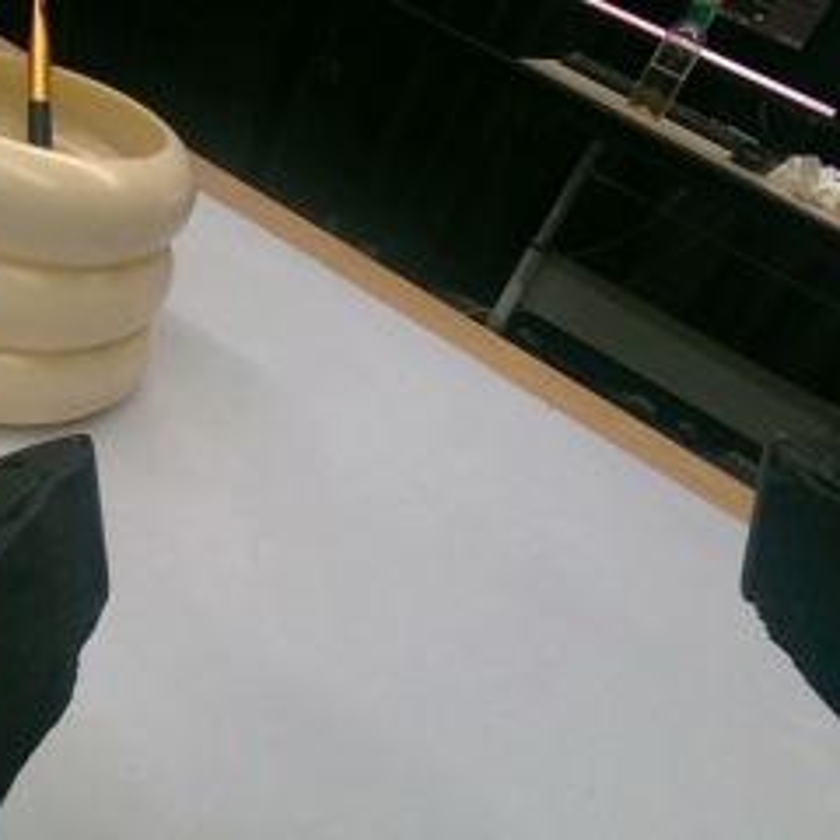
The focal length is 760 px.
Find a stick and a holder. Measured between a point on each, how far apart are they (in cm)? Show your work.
Stick: pixel (40, 68), depth ≈ 24.7 cm
Holder: pixel (8, 239), depth ≈ 21.7 cm
Difference across the image ≈ 6.3 cm
Depth difference = 24.7 - 21.7 = 3.0 cm
Straight-line distance = √(difference across the image² + depth difference²) = √(6.3² + 3.0²) = 7.0 cm
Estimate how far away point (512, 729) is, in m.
0.247
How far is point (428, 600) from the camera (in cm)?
27.9
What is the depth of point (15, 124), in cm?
28.1
